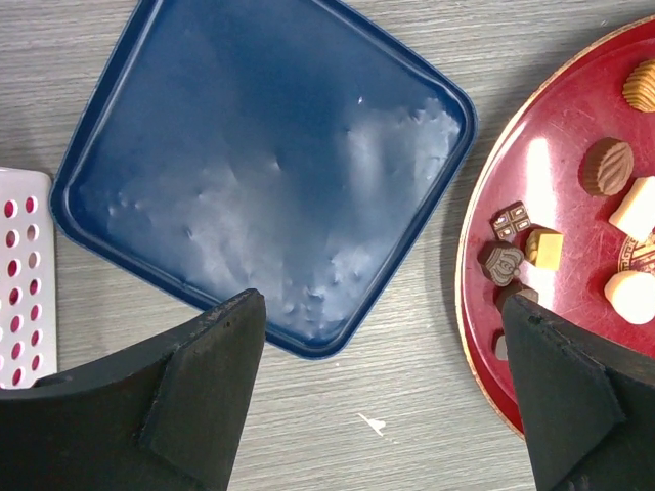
**Question:** Which direction, left or right, would the blue lid travel in this view if relocated to the gripper's other side?
**Answer:** right

**Question:** Coming at the blue lid from the side opposite the gripper: is that from the left or right in the image?
**Answer:** left

